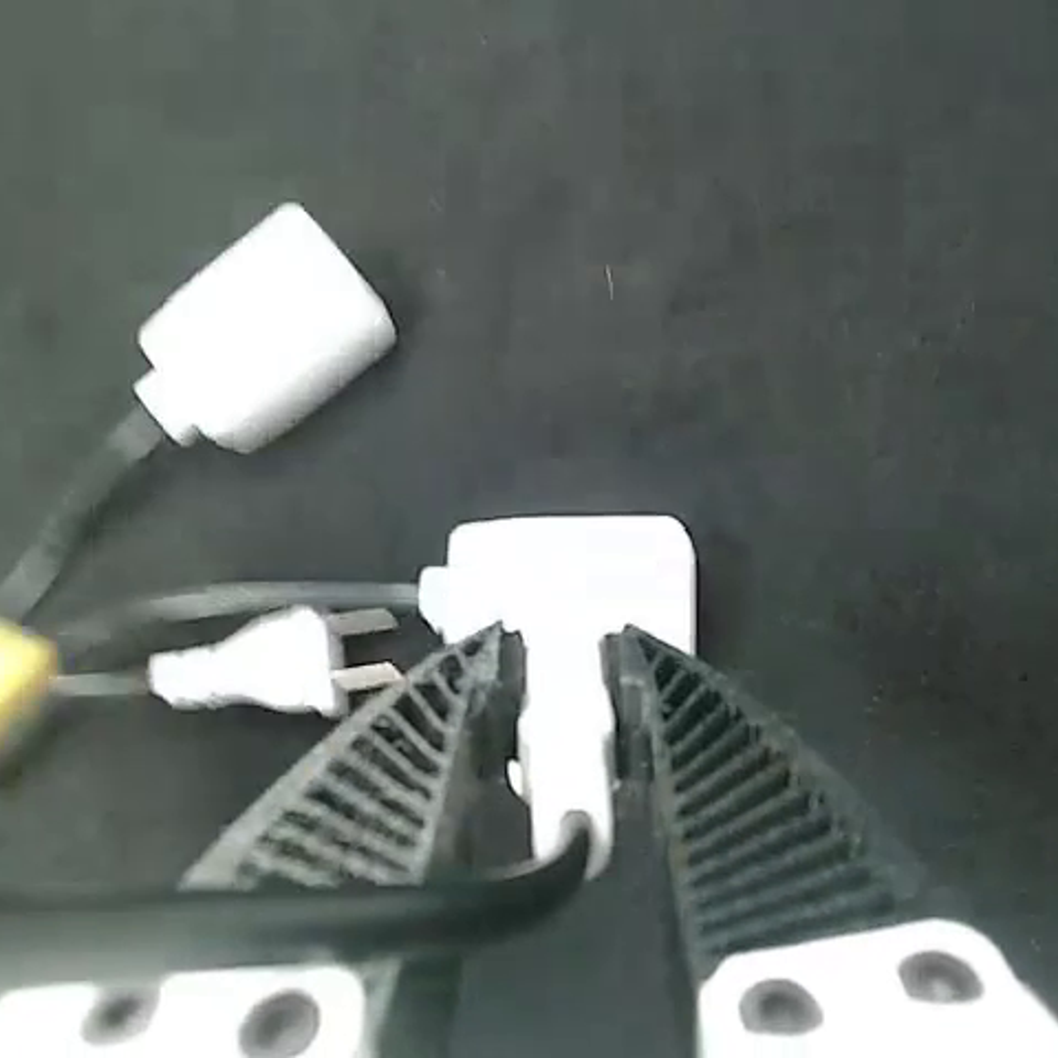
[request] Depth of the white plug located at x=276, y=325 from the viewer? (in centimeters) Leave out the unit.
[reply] 22.3
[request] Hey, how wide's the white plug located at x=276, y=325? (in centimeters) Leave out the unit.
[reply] 3.9
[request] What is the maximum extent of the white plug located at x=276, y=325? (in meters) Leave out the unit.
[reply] 0.057
